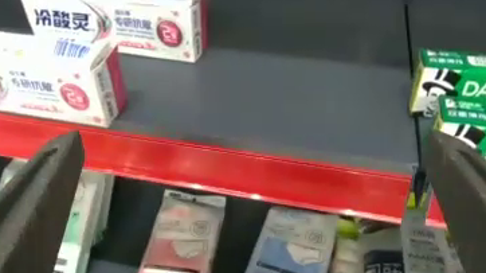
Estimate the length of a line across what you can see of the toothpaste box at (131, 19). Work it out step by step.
True size ≈ 19.5 cm
Edges: (25, 11), (206, 25)
Size in pixels = √((206 - 25)² + (25 - 11)²) = 182 px
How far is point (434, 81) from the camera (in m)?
0.35
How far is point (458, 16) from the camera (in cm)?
51.4
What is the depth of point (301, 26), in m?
0.51
